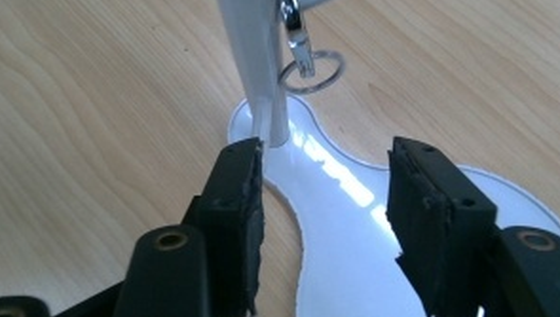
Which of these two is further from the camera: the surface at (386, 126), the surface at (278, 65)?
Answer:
surface at (386, 126)
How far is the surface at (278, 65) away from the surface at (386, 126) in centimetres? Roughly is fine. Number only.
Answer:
13
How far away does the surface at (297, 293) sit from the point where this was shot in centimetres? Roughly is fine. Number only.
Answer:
24
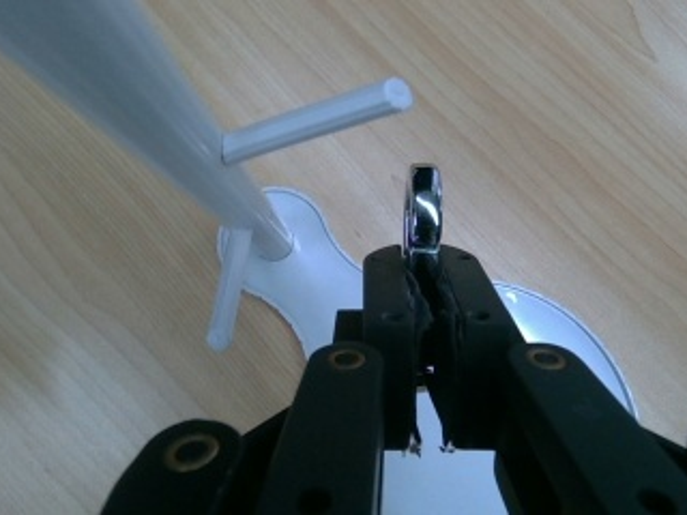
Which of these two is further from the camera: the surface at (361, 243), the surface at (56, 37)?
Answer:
surface at (361, 243)
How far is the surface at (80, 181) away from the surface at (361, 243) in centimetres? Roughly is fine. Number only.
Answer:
16
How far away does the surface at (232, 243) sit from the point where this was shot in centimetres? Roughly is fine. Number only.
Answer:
17
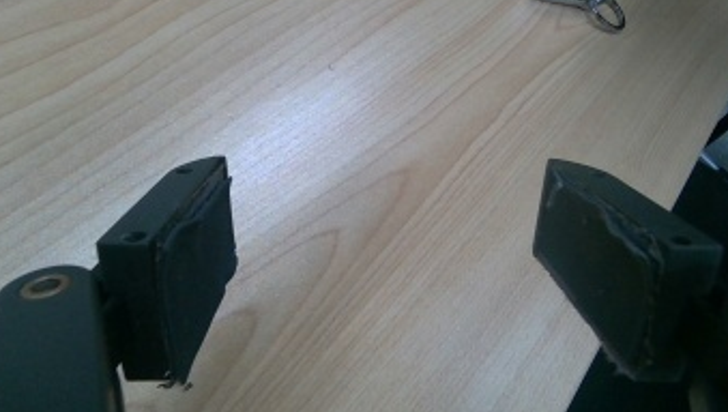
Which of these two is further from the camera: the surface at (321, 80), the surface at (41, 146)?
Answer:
surface at (321, 80)
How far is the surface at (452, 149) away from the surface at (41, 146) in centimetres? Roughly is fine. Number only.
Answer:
15
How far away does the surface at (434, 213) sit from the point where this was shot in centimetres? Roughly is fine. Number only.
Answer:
18
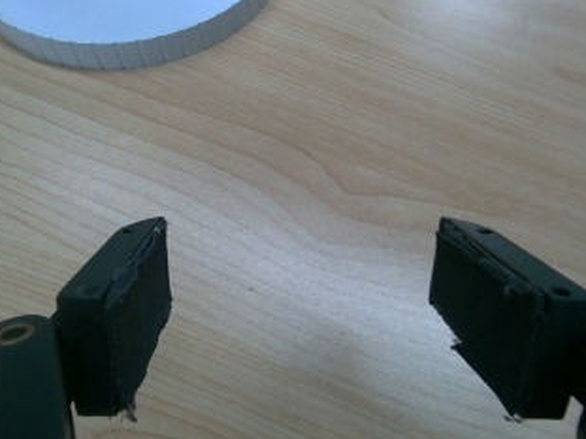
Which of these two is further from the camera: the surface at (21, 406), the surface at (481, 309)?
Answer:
surface at (481, 309)
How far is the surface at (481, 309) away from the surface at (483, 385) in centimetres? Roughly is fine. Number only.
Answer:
8
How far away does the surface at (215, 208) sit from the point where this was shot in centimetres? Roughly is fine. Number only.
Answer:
17
